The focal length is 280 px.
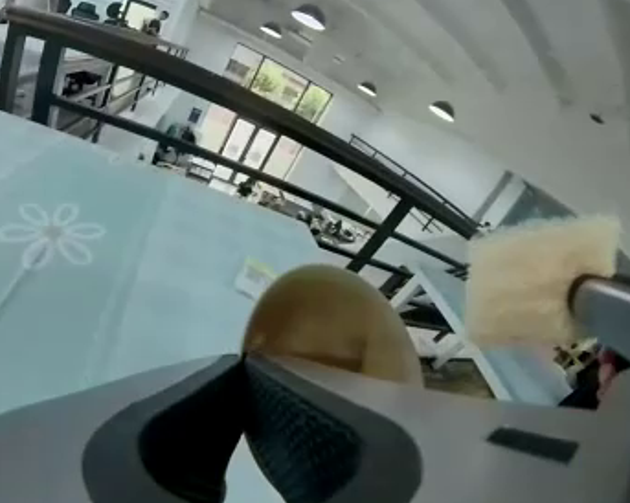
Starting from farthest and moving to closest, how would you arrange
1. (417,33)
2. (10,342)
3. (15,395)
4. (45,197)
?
(417,33) > (45,197) > (10,342) > (15,395)

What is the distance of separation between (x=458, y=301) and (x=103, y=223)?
1.337m

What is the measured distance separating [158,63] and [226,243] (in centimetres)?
54.4

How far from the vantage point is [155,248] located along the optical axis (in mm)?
404

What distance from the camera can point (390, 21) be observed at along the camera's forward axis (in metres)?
4.286

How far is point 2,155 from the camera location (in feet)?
0.954

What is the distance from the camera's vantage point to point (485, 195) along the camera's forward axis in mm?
5237

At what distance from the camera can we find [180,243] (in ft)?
1.484

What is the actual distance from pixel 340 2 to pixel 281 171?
426.0 centimetres

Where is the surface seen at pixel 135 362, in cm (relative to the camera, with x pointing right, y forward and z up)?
(-19.3, 25.9, -13.1)

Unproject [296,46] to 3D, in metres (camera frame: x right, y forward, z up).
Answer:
(-0.197, 5.461, 4.678)

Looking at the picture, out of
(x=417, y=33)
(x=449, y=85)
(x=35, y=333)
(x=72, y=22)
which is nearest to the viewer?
(x=35, y=333)

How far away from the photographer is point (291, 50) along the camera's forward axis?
217.20 inches

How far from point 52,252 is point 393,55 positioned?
7237 millimetres

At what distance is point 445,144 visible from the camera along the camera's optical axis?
587.4cm

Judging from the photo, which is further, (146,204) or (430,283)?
(430,283)

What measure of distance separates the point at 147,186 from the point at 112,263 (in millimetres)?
261

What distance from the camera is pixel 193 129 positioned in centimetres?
614.7

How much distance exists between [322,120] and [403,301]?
644.6 centimetres

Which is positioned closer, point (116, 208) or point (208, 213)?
point (116, 208)

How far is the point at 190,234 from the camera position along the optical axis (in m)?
0.489

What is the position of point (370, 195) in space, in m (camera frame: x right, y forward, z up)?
(1.369, 6.845, 1.346)

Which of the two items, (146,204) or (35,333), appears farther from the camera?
(146,204)
